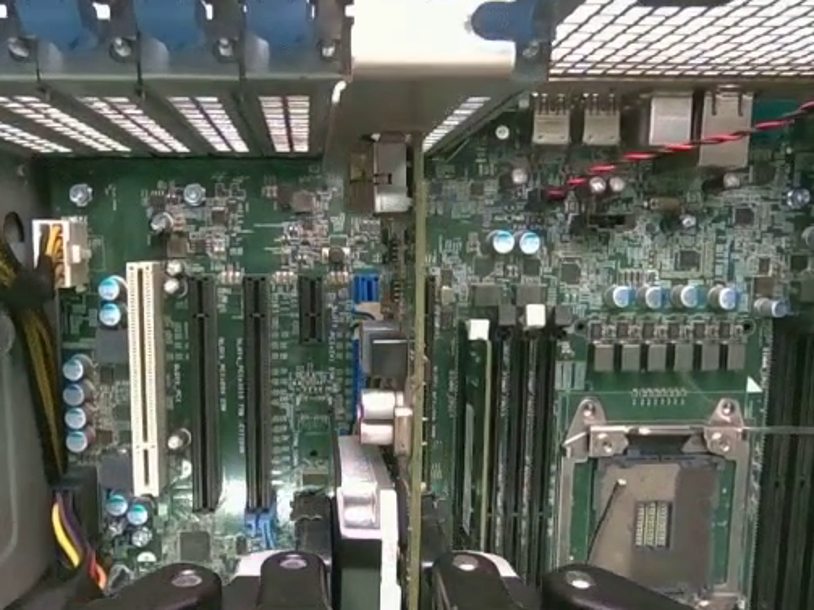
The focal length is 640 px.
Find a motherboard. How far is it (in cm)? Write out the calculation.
Position in the image: (604, 314)
Opposite edges: (62, 351), (772, 370)
Size in pixels = √((772 − 62)² + (370 − 351)²) = 710 px
Actual size ≈ 27.6 cm
Depth = focal length × actual size ÷ size in pixels = 640 × 27.6 ÷ 710 = 24.9 cm
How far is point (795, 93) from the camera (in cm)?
21.3
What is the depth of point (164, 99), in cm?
14.3
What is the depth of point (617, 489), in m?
0.249
